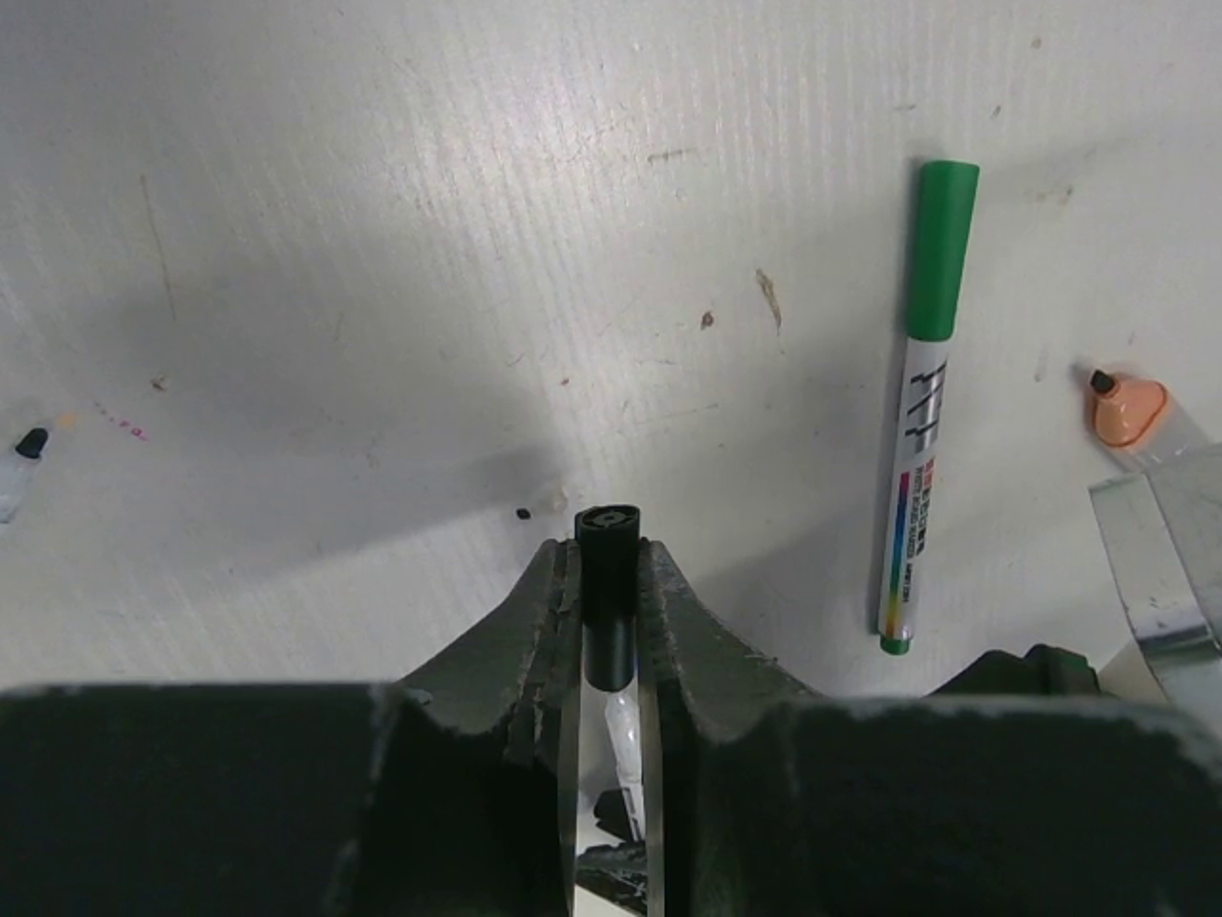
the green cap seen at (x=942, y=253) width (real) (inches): 0.5
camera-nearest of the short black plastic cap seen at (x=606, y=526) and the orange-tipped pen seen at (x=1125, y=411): short black plastic cap
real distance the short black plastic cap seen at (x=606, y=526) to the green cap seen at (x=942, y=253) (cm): 10.7
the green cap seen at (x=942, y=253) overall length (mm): 41
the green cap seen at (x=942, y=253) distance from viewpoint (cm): 17.3
